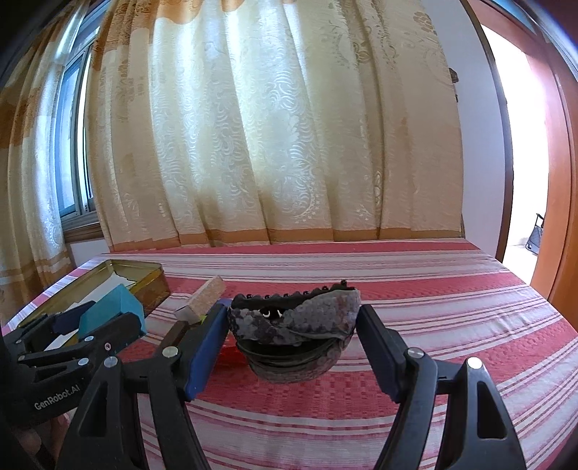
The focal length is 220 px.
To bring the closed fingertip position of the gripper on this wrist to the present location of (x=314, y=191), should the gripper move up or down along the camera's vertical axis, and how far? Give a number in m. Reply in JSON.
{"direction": "up", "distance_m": 0.161}

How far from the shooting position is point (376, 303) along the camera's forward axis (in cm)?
28.1

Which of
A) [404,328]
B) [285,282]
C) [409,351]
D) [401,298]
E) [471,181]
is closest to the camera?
[409,351]

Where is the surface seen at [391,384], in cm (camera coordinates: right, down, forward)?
(3.6, 4.8, 6.3)

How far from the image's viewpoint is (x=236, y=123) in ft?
1.342

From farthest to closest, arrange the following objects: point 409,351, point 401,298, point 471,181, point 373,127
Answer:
point 471,181 → point 373,127 → point 401,298 → point 409,351

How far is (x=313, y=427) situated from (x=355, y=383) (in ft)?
0.191

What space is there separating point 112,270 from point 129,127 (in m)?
0.382

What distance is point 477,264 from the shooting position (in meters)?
0.334

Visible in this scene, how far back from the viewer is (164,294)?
317 millimetres

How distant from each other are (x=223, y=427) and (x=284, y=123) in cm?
49.3

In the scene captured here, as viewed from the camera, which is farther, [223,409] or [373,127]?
[373,127]

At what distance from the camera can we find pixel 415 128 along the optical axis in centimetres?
37.5

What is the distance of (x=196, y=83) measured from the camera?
40.5 cm

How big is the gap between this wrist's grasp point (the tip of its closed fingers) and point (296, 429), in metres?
0.103

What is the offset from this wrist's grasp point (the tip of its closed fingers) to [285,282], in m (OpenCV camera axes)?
(-0.010, 0.017, 0.226)

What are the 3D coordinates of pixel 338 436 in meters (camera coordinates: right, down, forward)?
(0.035, 0.142, 0.122)

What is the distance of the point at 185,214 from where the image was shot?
1.662 feet

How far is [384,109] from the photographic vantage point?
1.190 ft

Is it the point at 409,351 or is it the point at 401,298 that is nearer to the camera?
the point at 409,351

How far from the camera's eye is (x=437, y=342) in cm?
19.3

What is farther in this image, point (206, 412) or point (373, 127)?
point (373, 127)

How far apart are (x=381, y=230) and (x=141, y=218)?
644 mm

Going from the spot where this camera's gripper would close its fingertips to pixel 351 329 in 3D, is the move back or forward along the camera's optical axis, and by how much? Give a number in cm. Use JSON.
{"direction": "back", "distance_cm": 3.0}

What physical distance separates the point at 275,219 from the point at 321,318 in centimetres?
43.1

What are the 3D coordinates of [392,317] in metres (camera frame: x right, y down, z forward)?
(0.125, 0.085, 0.248)

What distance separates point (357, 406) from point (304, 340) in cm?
11.5
